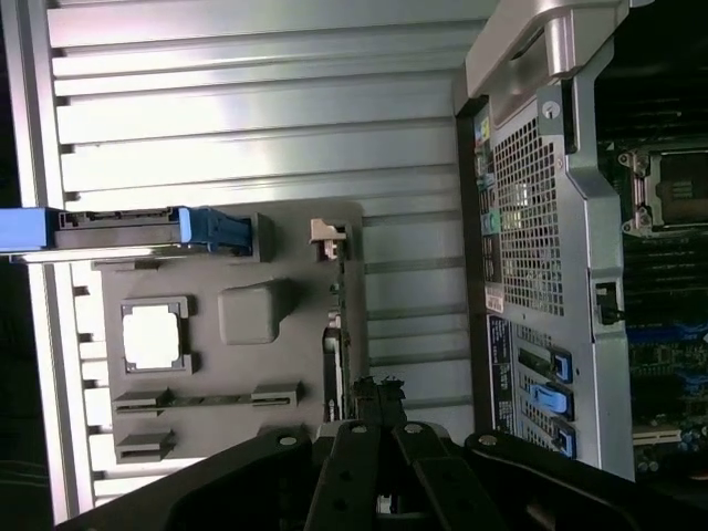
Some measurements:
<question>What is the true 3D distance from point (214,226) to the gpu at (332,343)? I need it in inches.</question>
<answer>Approx. 4.4 in.</answer>
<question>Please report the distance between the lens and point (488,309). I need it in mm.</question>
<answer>Approx. 352 mm.</answer>
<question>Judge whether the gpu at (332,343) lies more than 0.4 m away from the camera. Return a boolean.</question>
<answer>False</answer>
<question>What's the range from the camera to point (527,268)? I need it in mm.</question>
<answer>Approx. 272 mm.</answer>
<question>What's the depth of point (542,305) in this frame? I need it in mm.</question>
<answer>Approx. 255 mm.</answer>
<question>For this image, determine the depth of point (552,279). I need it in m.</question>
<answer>Approx. 0.239 m.</answer>
